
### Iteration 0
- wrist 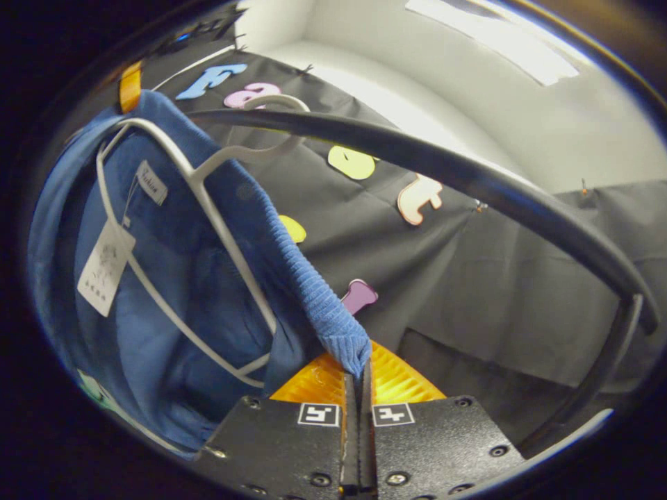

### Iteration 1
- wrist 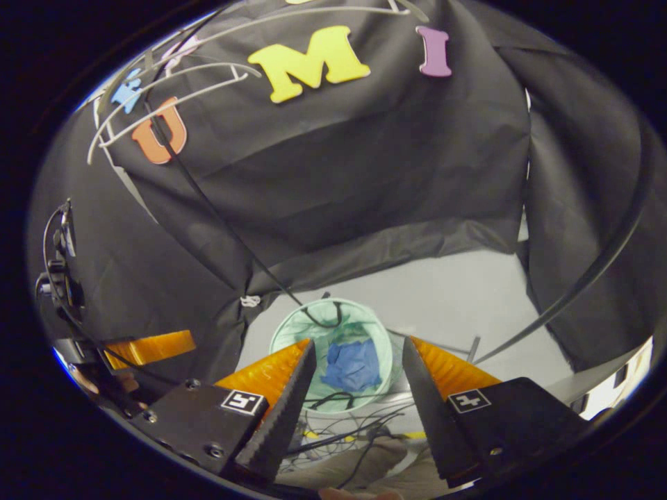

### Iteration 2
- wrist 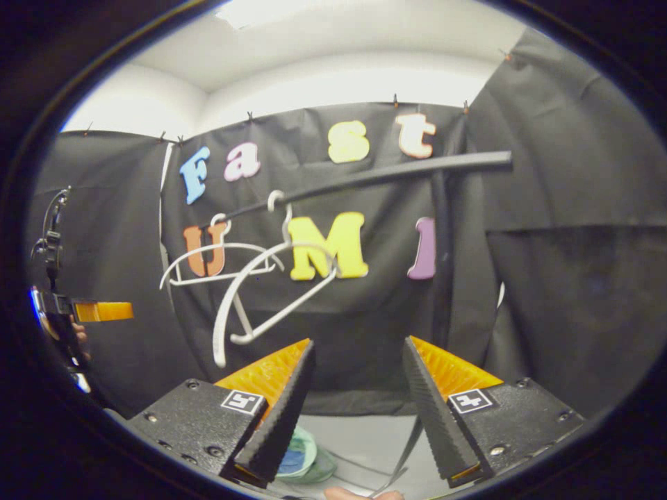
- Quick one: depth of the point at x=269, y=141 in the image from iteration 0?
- 27.5in
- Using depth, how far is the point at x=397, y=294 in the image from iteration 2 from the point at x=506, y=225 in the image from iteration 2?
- 20.4in
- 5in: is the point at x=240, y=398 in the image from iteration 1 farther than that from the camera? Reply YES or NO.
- NO
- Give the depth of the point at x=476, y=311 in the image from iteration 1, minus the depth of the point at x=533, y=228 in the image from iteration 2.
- 9.8in
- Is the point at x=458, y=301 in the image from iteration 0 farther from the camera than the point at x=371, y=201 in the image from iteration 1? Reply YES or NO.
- NO
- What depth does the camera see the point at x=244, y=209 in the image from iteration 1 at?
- 28.4in
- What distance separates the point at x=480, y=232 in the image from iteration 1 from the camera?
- 34.4in
